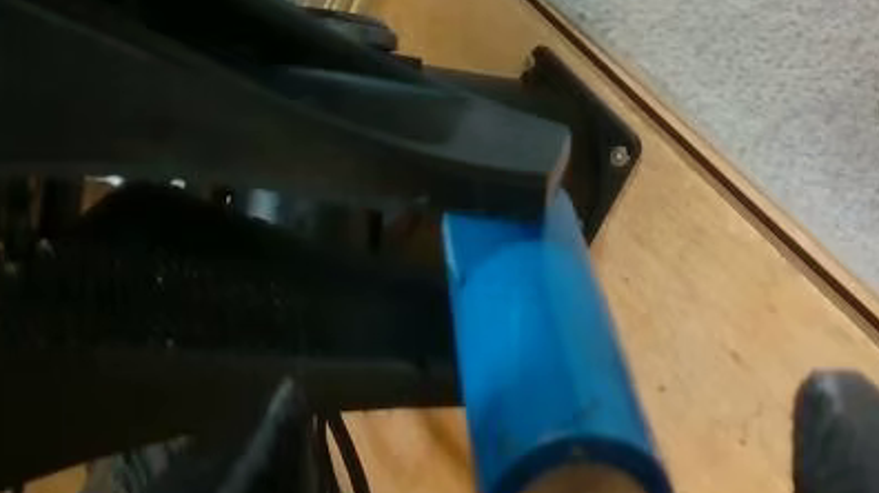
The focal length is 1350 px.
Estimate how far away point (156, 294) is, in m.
0.177
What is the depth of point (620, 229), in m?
0.533
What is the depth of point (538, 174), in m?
0.165
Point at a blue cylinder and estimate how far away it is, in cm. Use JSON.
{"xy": [571, 480], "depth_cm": 12.5}
